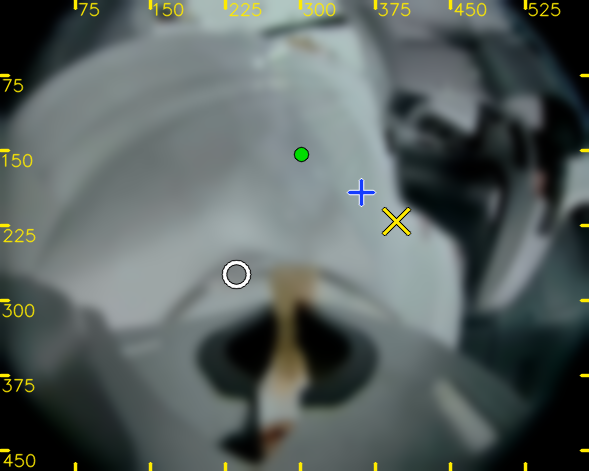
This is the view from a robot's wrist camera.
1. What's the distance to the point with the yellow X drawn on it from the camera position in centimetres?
about 19.2 cm
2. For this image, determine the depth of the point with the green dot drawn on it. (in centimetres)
about 14.6 cm
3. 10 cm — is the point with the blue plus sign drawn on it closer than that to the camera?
no
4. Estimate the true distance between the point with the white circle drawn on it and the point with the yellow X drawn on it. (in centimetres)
about 24.4 cm
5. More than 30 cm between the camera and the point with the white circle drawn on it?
no
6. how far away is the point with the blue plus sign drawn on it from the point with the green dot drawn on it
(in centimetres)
about 8.7 cm
